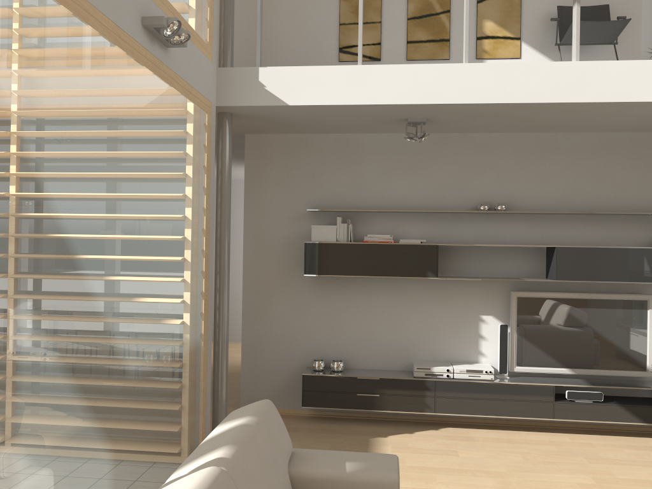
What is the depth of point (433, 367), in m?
5.12
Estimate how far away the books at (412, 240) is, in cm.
516.7
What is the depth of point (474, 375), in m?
5.09
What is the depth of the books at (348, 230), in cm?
524.1
